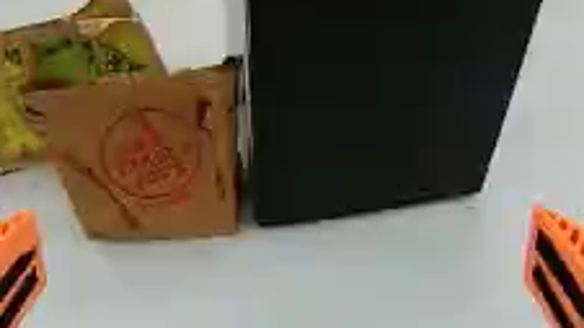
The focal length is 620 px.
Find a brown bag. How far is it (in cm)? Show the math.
Pixel: (153, 156)
Edge pixels: (47, 159), (233, 150)
Apparent span = sqrt((233 - 47)^2 + (159 - 150)^2) = 186 px
True span: about 32.1 cm
Depth = focal length * true span / apparent span = 620 * 32.1 / 186 = 107.0 cm
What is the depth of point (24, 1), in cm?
177.1
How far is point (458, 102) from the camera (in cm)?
103.6
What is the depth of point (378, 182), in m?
1.134
